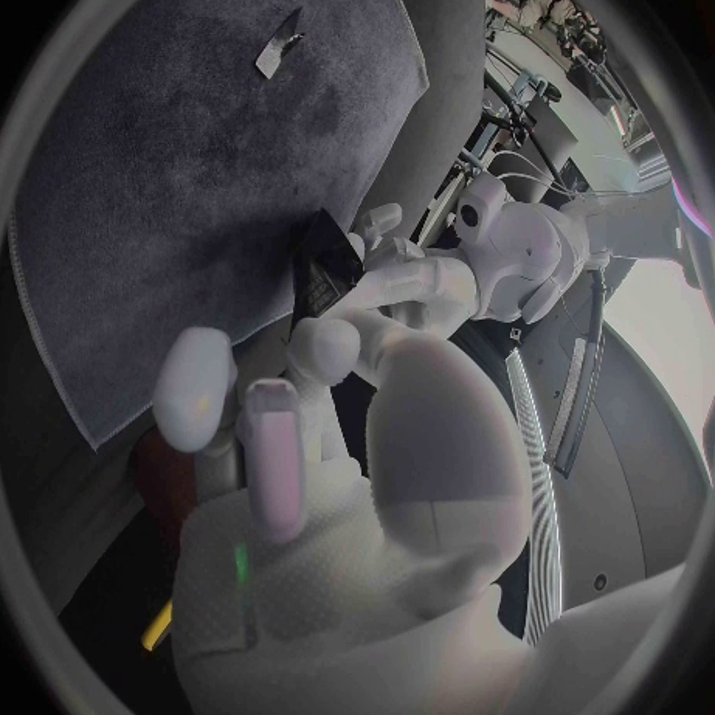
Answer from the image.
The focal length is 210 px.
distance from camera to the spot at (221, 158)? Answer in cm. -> 8.3 cm
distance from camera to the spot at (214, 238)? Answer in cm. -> 11.3 cm
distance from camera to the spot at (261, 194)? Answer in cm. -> 12.4 cm
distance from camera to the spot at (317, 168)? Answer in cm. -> 14.9 cm
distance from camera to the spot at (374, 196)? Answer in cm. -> 27.7 cm
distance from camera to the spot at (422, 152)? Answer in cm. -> 29.1 cm
